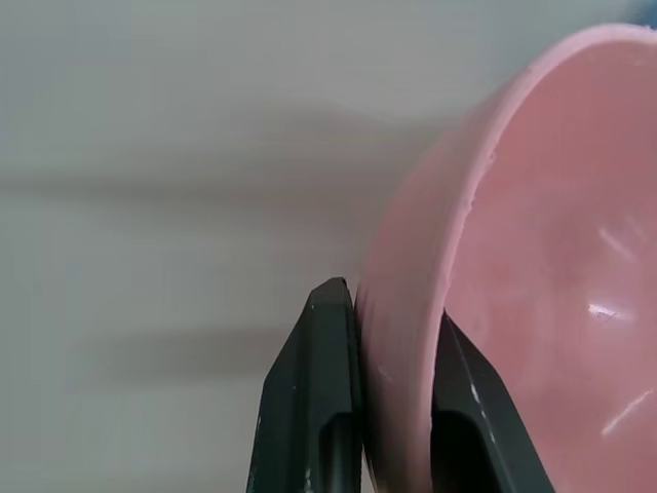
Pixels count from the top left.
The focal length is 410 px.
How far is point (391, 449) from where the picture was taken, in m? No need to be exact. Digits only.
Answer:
0.06
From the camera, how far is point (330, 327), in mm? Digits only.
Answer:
68
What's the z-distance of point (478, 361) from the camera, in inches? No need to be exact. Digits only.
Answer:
3
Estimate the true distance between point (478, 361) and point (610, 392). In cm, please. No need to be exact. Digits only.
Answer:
12
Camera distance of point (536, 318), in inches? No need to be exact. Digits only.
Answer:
6
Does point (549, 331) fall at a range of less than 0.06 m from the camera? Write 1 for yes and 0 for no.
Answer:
0
